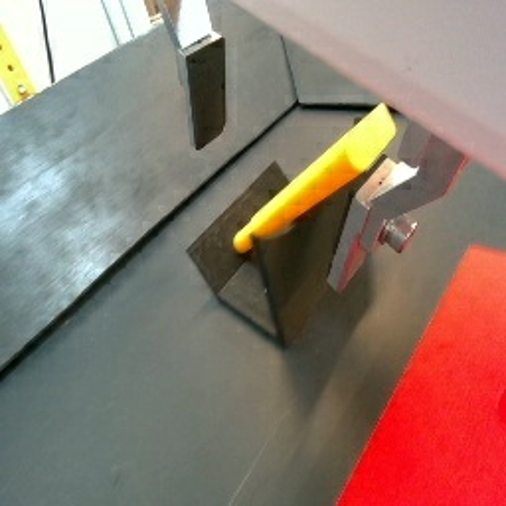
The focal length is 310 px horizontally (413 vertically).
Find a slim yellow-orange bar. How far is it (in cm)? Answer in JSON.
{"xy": [358, 149], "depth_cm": 15.1}
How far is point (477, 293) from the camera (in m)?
0.14
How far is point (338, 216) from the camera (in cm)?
23.3
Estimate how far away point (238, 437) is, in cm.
18.9
